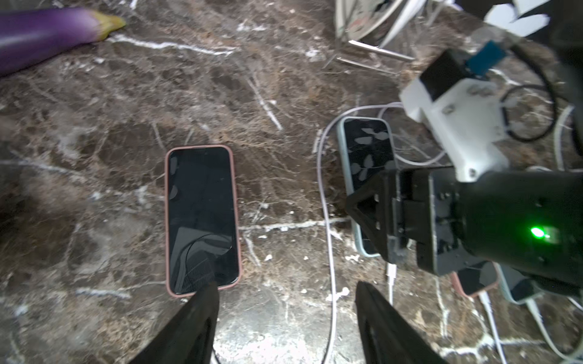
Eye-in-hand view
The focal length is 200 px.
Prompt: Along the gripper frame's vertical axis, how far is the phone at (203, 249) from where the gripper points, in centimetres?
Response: 7 down

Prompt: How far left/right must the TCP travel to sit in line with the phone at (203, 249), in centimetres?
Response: 9 to the left

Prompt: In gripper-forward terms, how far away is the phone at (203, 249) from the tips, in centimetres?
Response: 10

